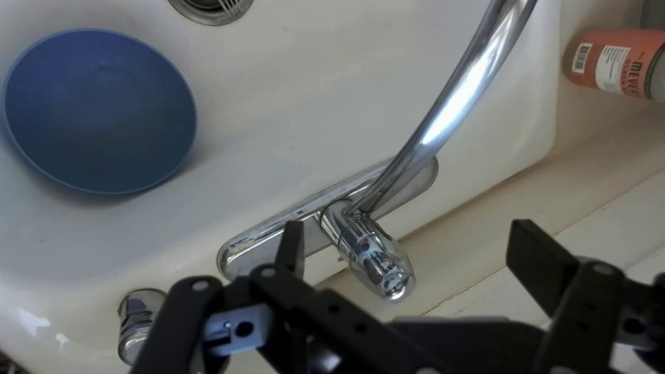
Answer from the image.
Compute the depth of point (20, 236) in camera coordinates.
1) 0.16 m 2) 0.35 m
2
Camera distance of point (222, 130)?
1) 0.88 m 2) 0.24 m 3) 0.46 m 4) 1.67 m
3
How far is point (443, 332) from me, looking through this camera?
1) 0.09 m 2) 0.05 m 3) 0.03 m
1
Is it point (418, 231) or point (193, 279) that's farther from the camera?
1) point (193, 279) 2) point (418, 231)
2
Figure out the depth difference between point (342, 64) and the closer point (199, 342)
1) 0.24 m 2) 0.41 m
2
